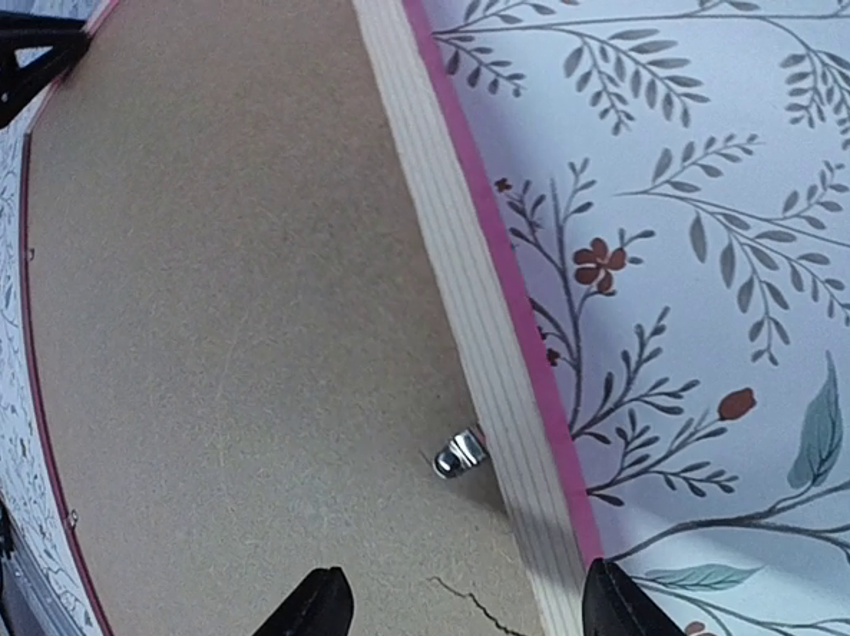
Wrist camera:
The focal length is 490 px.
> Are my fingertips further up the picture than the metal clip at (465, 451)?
no
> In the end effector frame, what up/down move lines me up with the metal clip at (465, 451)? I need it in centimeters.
up 0.6 centimetres
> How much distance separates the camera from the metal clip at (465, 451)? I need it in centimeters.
12.9 centimetres
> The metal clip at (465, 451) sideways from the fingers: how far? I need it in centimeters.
right 0.1 centimetres
